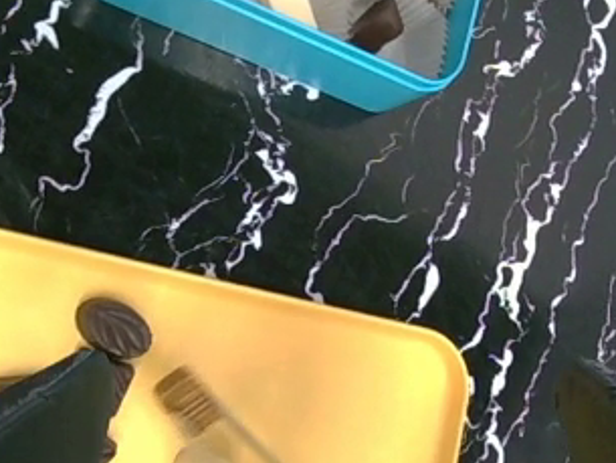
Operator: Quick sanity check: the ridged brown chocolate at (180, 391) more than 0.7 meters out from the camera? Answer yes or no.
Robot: No.
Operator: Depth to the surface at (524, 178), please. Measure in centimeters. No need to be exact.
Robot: About 47 centimeters from the camera.
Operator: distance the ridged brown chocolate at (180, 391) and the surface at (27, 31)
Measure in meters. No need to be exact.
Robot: approx 0.18 meters
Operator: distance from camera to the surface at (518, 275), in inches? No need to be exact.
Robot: 18 inches, roughly.
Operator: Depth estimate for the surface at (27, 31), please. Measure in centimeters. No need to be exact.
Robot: Roughly 36 centimeters from the viewpoint.
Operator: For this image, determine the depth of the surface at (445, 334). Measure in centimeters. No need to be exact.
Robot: That's 44 centimeters.
